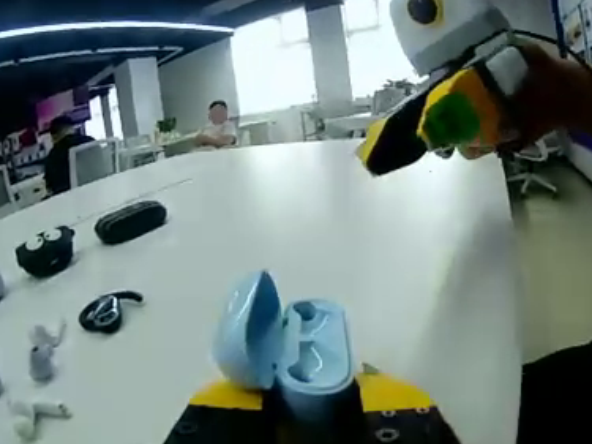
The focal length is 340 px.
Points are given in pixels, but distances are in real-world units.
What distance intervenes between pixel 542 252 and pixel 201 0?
4.82 meters

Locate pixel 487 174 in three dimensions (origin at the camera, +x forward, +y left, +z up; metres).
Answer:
(0.389, -0.254, 0.062)

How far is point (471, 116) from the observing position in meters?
0.12

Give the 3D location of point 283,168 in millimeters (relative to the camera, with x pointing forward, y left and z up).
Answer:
(607, 23, 98)

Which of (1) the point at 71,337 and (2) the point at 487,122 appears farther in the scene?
(1) the point at 71,337

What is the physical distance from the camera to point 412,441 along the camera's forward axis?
0.07 metres

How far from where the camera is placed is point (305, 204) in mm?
370

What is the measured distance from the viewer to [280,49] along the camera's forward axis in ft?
16.30

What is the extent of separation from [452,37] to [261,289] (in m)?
0.20

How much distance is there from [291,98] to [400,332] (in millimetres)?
5412

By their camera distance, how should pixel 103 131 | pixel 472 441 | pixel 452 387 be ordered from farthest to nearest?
pixel 103 131 → pixel 452 387 → pixel 472 441

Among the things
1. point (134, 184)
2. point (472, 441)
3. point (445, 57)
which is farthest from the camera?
point (134, 184)

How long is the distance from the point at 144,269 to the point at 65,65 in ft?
20.46

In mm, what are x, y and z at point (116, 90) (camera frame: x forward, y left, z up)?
(5636, 3656, 2601)

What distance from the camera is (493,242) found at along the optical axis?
0.22 meters

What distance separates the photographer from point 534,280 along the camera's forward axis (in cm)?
123.3

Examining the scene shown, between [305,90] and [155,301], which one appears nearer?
[155,301]

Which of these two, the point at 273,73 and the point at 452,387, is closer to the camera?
the point at 452,387

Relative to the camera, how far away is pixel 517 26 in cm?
304.3

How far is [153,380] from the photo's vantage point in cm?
13.6

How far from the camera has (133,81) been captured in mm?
5479

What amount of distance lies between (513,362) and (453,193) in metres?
0.26

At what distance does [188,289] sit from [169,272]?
4.1 centimetres
